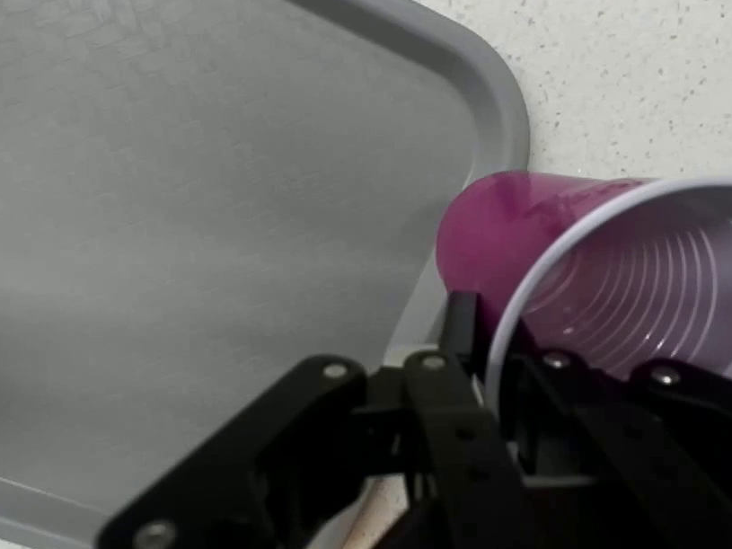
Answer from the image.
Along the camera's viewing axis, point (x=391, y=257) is 0.316m out.
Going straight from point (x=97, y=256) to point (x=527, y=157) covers 0.202m.
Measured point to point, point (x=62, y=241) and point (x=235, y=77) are 0.109m apart.
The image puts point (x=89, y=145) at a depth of 0.288m.
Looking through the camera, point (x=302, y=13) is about 0.283m away.
